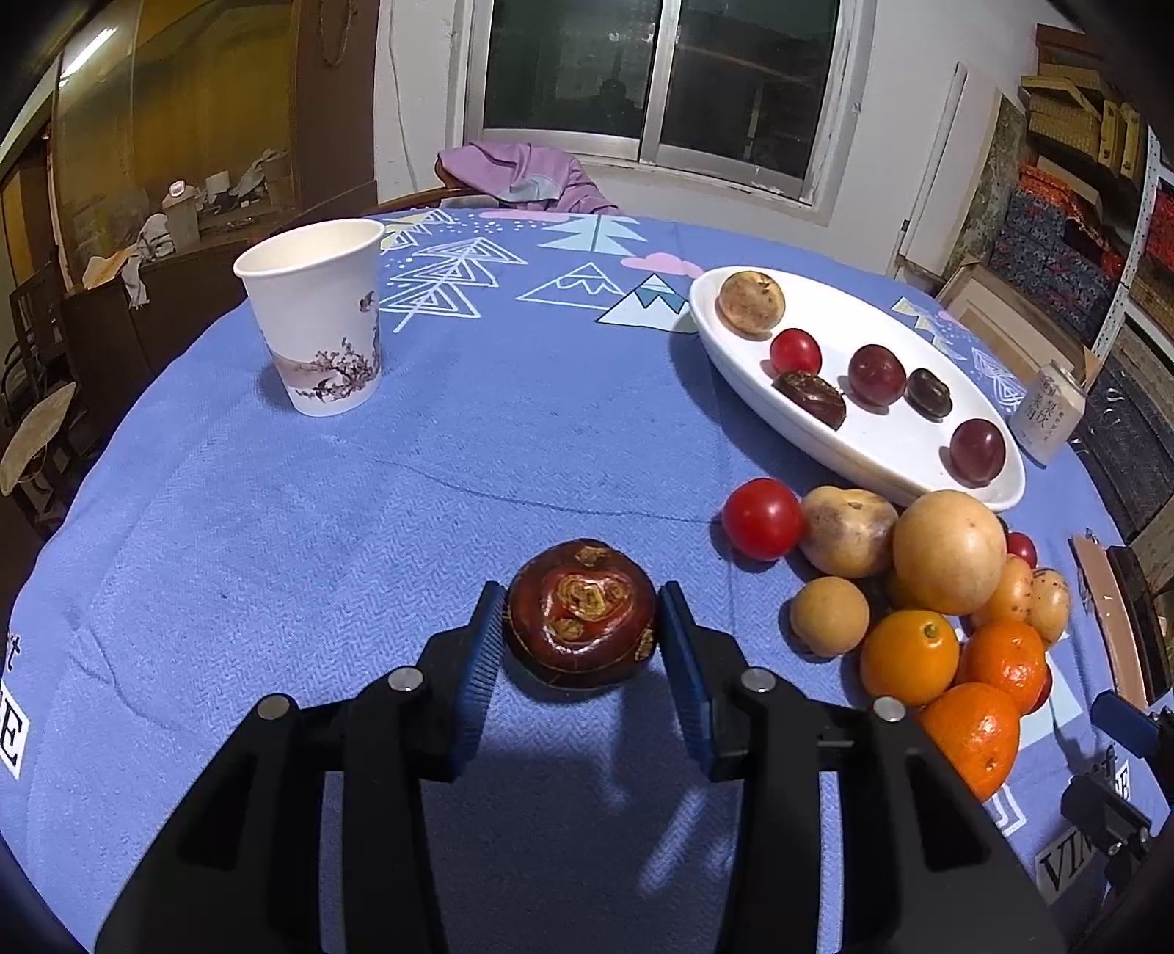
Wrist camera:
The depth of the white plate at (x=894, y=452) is 21.4 centimetres.
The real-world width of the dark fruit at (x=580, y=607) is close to 3.7 centimetres.
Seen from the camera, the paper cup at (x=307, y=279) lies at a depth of 14.2 centimetres.
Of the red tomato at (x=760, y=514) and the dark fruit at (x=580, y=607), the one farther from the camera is the red tomato.
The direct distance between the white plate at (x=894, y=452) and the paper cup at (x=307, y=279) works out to 30.4 centimetres.
